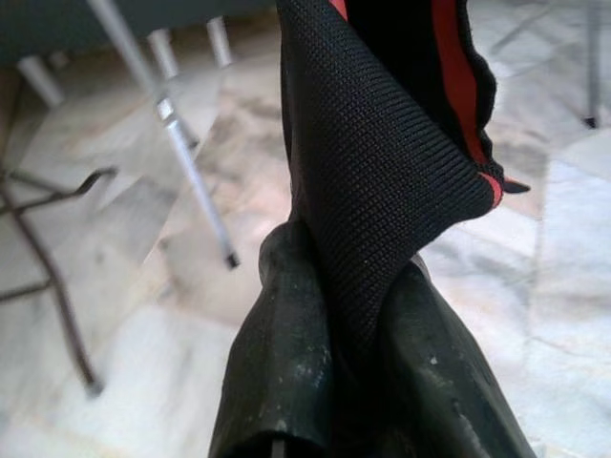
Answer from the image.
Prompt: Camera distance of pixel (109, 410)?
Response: 29.3 in

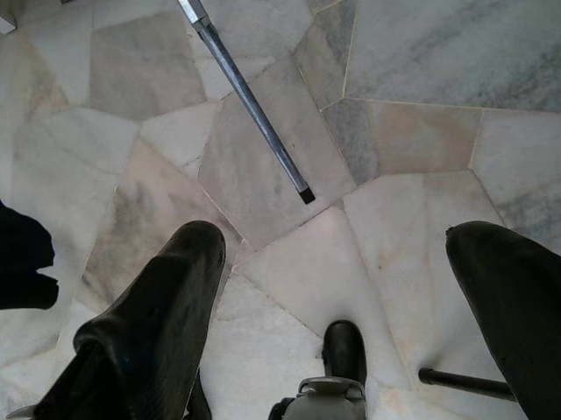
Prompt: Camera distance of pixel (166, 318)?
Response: 2.6 in

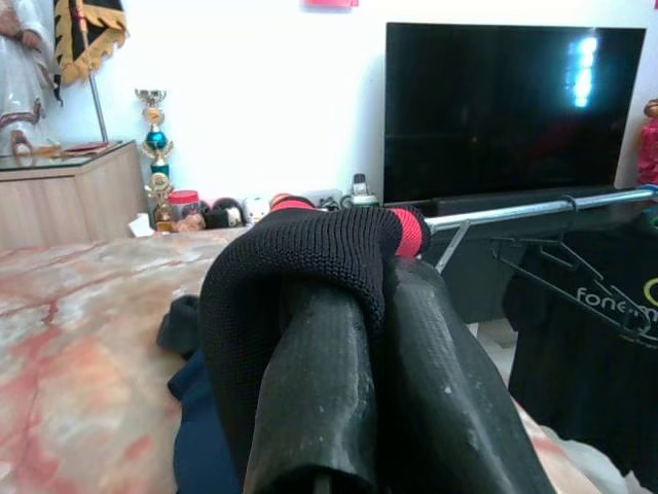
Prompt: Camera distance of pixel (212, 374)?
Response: 3.7 in

